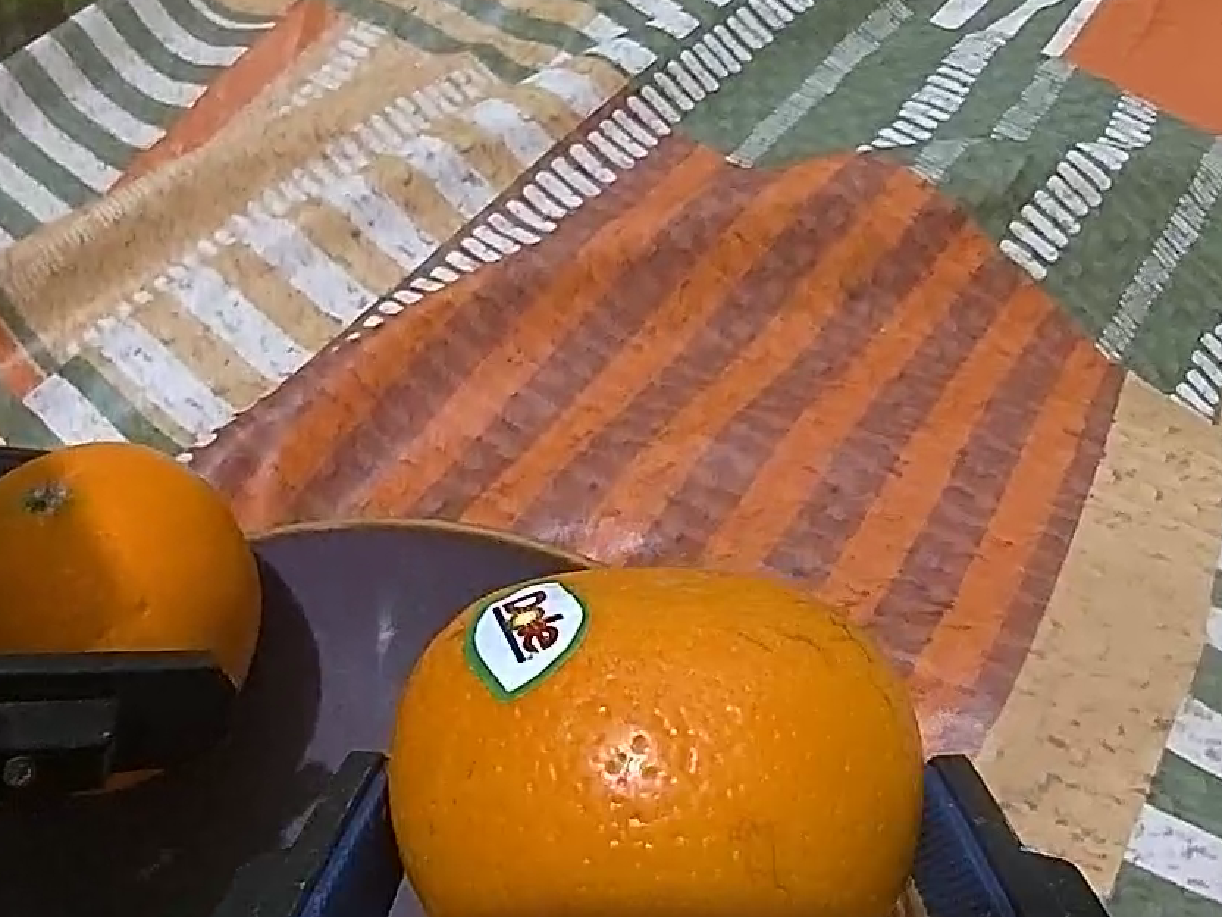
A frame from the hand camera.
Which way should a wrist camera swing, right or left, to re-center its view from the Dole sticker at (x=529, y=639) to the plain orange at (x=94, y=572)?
left
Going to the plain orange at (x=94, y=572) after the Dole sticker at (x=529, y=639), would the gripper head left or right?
left
